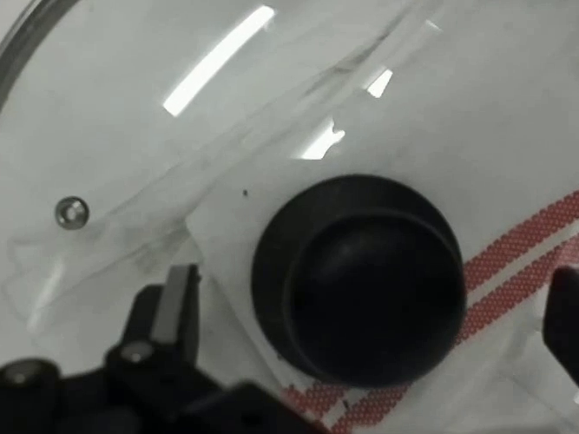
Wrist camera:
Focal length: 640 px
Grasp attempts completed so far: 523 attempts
please estimate depth for point (42, 266)
Measure in centimeters.
20.8 centimeters
whats closer to the camera the knob located at (374, 294) or point (519, 269)
the knob located at (374, 294)
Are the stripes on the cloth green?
No, they're red.
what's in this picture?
A wrist-camera view of a clear glass lid with a round black knob, with a white cloth with red stripes visible through it and dark gripper parts at the edges.
Depth to point (84, 315), please. Measure in centimeters.
20.9 centimeters
Work out whether point (270, 422) or point (349, 231) is the more distant one.
point (349, 231)
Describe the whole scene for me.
The camera looks down on a transparent lid with a black knob and a small metal-rimmed vent hole. White cloth or paper with red stripes shows through the glass, and bright reflections sit near the top. Black gripper parts come in at the lower left and right edge.
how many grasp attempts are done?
523 attempts
